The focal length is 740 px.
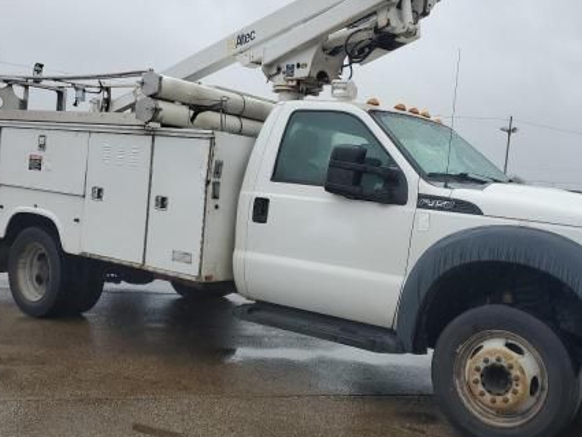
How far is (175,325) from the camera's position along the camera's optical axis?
7849mm

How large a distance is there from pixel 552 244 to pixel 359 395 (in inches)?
81.7

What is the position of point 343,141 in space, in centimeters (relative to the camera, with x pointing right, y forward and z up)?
(39, 557, 57)

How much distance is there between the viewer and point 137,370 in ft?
19.7

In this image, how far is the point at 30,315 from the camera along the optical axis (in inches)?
301

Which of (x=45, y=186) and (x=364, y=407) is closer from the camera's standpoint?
(x=364, y=407)

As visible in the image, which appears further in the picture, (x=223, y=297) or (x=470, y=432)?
(x=223, y=297)

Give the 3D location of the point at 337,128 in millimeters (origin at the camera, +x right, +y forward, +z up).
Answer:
(353, 5633, 683)

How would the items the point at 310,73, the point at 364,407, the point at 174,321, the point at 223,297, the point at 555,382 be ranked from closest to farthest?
the point at 555,382, the point at 364,407, the point at 310,73, the point at 174,321, the point at 223,297

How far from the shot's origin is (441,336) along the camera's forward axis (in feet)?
15.6

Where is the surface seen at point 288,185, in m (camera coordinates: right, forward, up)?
(-0.02, 5.74, 0.25)

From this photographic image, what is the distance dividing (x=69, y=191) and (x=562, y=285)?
4.58 m

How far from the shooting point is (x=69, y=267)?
7300mm

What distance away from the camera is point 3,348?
6404 millimetres

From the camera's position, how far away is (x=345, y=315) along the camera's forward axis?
5.42m

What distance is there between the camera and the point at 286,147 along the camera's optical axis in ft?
19.3

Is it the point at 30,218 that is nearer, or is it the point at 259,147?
the point at 259,147

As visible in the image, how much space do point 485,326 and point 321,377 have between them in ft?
6.41

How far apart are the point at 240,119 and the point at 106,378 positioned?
2.59 metres

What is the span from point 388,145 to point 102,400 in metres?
2.65

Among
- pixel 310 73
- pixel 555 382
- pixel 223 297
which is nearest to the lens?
pixel 555 382

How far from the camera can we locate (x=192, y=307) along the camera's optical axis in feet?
29.2

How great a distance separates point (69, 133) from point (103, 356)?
214 cm
